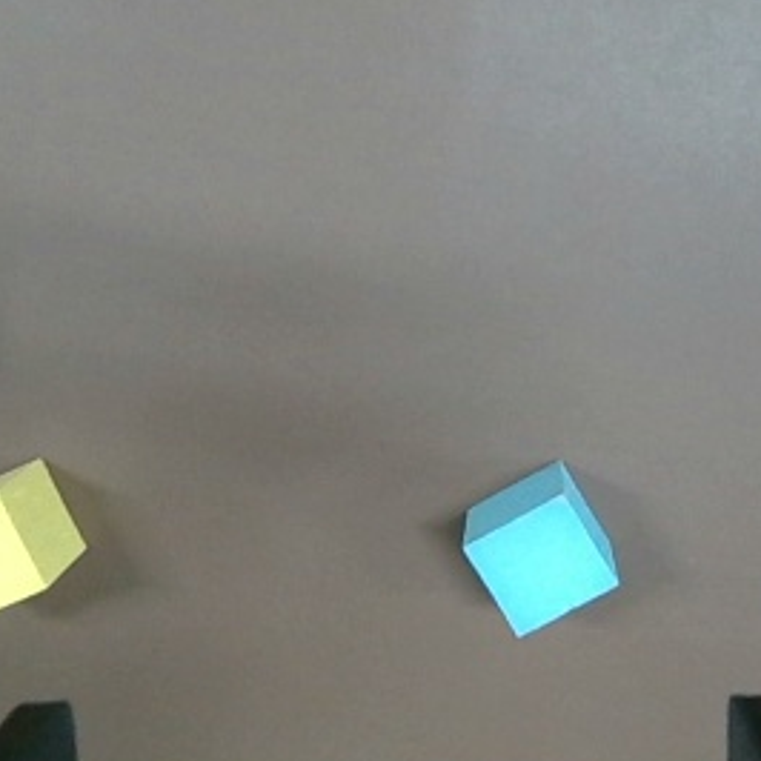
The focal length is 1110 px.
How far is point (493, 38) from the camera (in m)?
0.591
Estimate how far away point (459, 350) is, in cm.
62.0
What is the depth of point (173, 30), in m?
0.596
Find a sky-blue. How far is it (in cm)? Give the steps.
Location: (542, 547)
Edges: (503, 488), (572, 610)
Size in pixels = sqrt((572 - 503)**2 + (610 - 488)**2) = 140 px
True size ~ 7.6 cm
Depth = focal length * true size / size in pixels = 1110 * 7.6 / 140 = 60.3 cm
